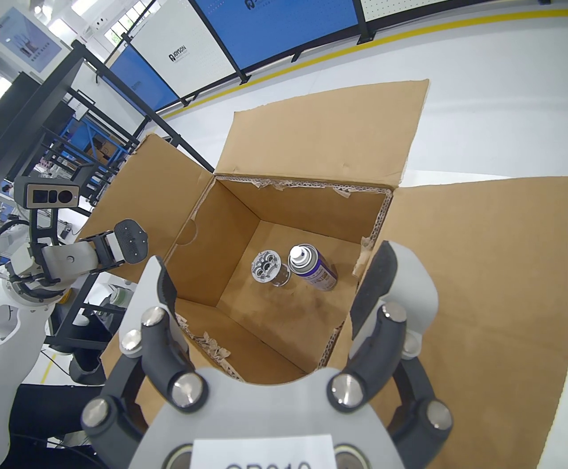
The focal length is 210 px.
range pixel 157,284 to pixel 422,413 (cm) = 10.9
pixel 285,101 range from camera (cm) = 32.6
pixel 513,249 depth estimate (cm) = 12.4
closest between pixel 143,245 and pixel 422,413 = pixel 422,413
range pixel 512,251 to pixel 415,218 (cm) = 6.4
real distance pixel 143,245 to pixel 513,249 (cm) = 35.6
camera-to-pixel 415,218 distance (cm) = 17.5
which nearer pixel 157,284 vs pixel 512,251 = pixel 157,284
